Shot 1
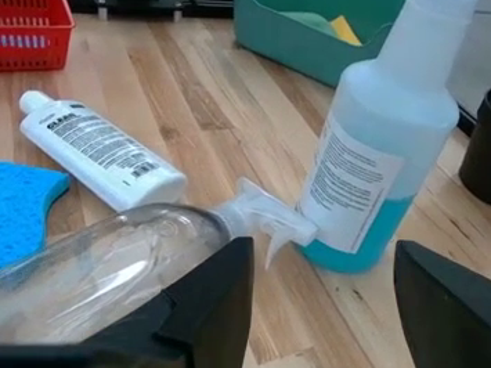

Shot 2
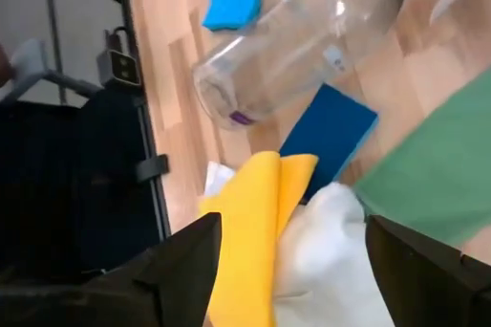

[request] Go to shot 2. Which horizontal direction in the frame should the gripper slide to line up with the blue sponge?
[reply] right
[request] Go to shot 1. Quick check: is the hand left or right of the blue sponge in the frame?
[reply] right
